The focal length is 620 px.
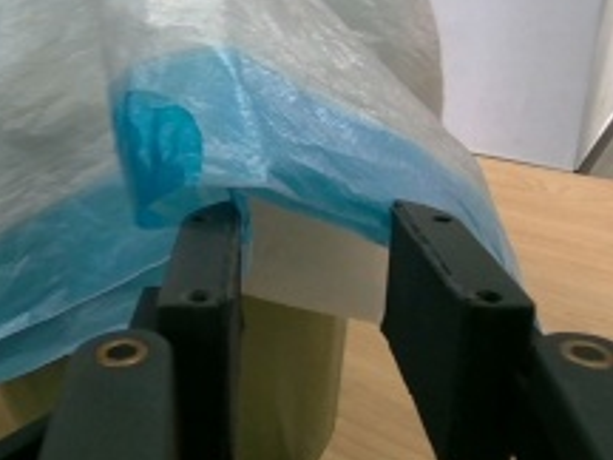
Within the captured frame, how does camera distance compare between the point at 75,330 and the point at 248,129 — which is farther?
the point at 75,330

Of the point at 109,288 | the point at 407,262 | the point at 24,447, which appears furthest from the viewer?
the point at 109,288

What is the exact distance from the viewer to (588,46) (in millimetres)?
1713

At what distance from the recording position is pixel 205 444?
77 millimetres

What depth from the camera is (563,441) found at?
62mm

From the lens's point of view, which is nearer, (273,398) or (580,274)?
(273,398)

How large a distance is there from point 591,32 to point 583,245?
4.751 ft

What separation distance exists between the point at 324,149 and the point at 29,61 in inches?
2.85

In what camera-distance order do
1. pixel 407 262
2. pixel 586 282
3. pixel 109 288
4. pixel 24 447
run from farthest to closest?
pixel 586 282, pixel 109 288, pixel 407 262, pixel 24 447

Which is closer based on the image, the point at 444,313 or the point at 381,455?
the point at 444,313

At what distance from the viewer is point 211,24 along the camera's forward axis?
10.4 cm

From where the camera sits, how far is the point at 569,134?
184.1 centimetres

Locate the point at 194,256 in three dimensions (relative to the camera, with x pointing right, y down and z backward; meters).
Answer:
(-0.016, 0.004, -0.084)

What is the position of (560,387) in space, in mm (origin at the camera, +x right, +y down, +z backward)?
(26, 16, -65)

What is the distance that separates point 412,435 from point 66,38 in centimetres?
25.8

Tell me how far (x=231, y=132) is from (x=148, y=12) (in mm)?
29

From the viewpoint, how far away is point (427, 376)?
0.09 m

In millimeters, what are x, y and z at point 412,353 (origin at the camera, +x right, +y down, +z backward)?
(15, 18, -91)

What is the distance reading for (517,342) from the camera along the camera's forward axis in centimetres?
7.5

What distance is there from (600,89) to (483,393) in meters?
2.08

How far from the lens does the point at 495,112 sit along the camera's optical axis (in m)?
1.90

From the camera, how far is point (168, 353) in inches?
2.64

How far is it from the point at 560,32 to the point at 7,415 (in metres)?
1.76
